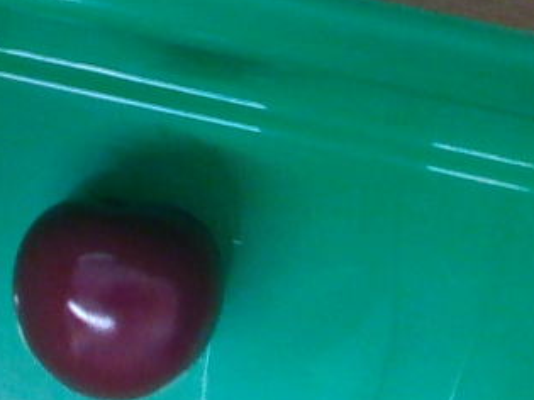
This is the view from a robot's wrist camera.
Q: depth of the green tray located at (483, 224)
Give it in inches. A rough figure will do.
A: 11 inches
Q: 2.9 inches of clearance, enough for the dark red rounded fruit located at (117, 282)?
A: Yes
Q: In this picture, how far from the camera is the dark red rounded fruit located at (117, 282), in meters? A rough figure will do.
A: 0.25 meters
